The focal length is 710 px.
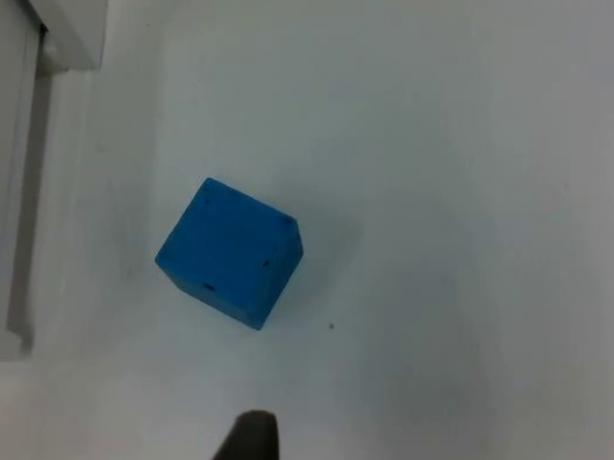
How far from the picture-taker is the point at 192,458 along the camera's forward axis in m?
0.34

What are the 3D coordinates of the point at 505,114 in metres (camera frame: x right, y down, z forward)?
(0.110, -0.064, 0.399)

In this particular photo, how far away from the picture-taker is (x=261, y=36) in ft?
1.42

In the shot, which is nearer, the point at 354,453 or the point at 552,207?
the point at 354,453

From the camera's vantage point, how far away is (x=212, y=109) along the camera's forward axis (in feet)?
1.36

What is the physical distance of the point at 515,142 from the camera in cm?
39.2

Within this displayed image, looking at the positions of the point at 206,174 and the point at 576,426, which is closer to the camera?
the point at 576,426

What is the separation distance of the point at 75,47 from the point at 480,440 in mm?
304

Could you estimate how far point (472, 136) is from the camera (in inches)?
15.57

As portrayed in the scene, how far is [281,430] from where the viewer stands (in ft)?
1.12

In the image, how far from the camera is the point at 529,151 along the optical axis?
1.277 feet

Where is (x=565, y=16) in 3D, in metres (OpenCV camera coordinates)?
(0.149, -0.123, 0.421)

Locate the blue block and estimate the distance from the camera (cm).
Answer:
[229, 252], 32.5 cm

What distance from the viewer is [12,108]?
36.6 cm

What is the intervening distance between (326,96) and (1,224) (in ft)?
0.61

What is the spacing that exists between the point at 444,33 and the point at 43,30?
22.7 cm

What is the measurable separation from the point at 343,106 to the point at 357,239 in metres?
0.08
